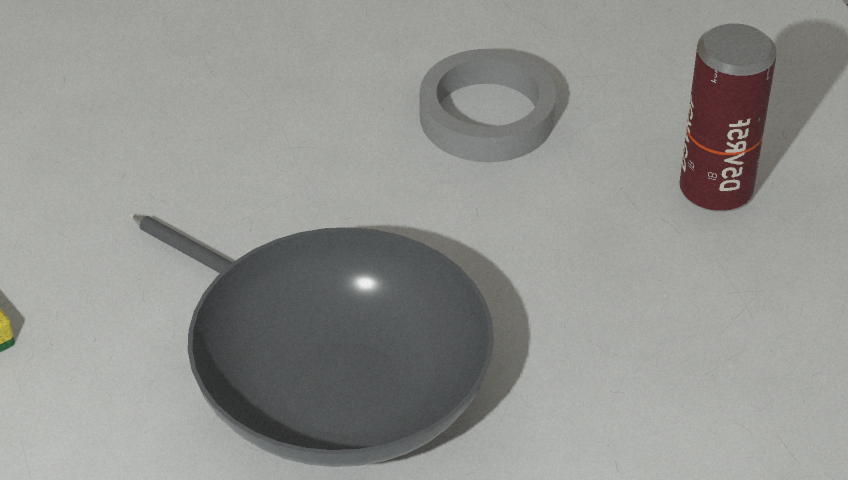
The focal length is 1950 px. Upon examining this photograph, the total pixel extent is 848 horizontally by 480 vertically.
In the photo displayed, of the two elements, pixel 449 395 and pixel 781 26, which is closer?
pixel 449 395

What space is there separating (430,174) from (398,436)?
252 millimetres

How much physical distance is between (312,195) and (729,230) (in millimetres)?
297

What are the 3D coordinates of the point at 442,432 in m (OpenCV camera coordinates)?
(0.012, 0.122, 1.237)

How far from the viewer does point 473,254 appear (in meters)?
1.350

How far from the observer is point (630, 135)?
1.439 meters

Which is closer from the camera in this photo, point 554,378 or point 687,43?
point 554,378

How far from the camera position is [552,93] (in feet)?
4.709

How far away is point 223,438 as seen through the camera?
1234 millimetres

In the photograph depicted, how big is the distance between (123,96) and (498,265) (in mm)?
330

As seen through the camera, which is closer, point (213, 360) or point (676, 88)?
point (213, 360)

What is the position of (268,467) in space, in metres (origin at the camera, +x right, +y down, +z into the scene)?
(-0.097, 0.142, 1.217)

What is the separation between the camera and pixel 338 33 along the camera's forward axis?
152.3 centimetres

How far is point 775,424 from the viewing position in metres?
1.243

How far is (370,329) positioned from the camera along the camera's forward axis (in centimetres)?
129.3

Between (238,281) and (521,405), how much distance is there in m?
0.201

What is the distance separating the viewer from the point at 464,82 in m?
1.474

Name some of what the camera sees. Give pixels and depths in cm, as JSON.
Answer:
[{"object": "pen", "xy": [182, 243], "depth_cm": 134.3}, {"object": "can", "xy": [727, 116], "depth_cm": 131.3}]
